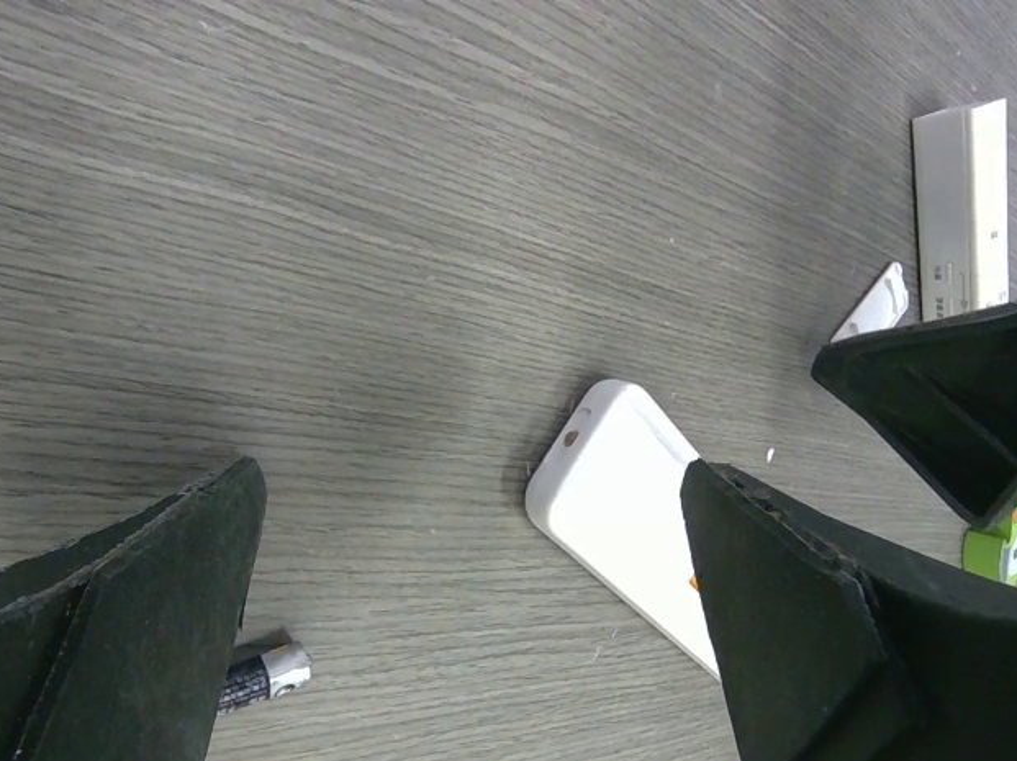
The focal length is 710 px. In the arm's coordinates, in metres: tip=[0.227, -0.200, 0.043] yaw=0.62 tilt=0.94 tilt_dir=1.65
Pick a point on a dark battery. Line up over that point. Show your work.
Dark battery: at (274, 668)
Spot straight below the gripper: (407, 456)
Error right in the image ~ -0.037 m
Error up in the image ~ -0.043 m
Image right, in the arm's axes = (cos(yaw), sin(yaw)) = (cos(0.62), sin(0.62)) = (0.814, 0.581)
Image up, in the arm's axes = (-sin(yaw), cos(yaw)) = (-0.581, 0.814)
Move = error right * image right + error up * image up = -0.037 * (0.814, 0.581) + (-0.043) * (-0.581, 0.814) = (-0.005, -0.056) m
Goal = tip + move = (0.227, -0.200) + (-0.005, -0.056) = (0.222, -0.256) m
Length of the move = sqrt((-0.005)**2 + (-0.056)**2) = 0.056 m
Lined up before the move (within 0.02 m)? 0.056 >= 0.02, so no
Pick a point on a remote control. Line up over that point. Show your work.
Remote control: at (618, 498)
Spot straight below the gripper: (407, 456)
Error right in the image ~ 0.055 m
Error up in the image ~ -0.015 m
Image right, in the arm's axes = (cos(yaw), sin(yaw)) = (cos(0.62), sin(0.62)) = (0.814, 0.581)
Image up, in the arm's axes = (-sin(yaw), cos(yaw)) = (-0.581, 0.814)
Move = error right * image right + error up * image up = 0.055 * (0.814, 0.581) + (-0.015) * (-0.581, 0.814) = (0.053, 0.020) m
Goal = tip + move = (0.227, -0.200) + (0.053, 0.020) = (0.280, -0.180) m
Length of the move = sqrt(0.053**2 + 0.020**2) = 0.057 m
Lined up before the move (within 0.02 m)? 0.057 >= 0.02, so no
